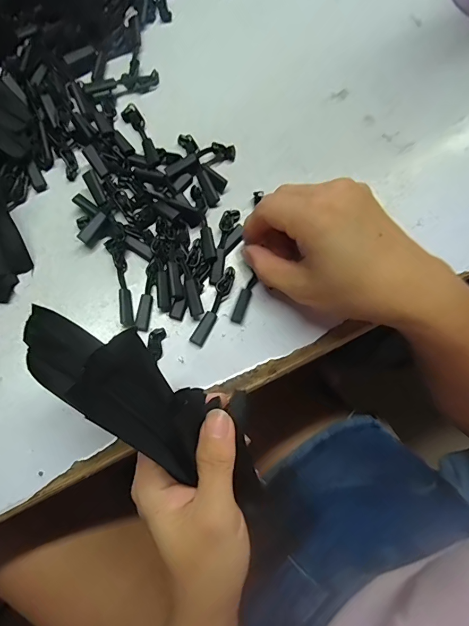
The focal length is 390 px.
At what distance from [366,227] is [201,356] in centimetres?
12.4

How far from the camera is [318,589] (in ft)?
0.91

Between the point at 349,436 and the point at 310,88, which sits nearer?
the point at 310,88

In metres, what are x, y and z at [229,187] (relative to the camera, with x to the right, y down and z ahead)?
(-0.005, -0.089, 0.290)

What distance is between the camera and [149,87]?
12.16 inches

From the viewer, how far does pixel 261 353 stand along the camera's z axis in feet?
0.85

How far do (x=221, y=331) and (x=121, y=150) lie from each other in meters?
0.15

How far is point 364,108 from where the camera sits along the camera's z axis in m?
0.33

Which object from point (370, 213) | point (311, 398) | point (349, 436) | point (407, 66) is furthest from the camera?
point (311, 398)

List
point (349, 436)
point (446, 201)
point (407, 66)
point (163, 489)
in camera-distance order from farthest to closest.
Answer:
point (349, 436) > point (407, 66) > point (446, 201) > point (163, 489)

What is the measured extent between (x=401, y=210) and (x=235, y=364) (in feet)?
0.56

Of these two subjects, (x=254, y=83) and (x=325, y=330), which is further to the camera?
(x=254, y=83)

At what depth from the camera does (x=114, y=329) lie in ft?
0.82

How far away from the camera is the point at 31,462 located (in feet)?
0.73

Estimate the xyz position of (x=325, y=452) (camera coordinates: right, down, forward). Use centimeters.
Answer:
(9.1, 14.2, 38.1)

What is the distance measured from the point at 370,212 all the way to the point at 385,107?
0.16m

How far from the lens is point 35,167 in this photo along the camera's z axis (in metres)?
0.27

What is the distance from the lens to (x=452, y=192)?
312 mm

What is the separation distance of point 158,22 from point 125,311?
237 millimetres

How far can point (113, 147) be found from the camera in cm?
28.2

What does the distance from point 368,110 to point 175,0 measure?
0.18 meters

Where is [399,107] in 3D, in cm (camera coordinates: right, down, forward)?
(12.8, -15.8, 32.8)
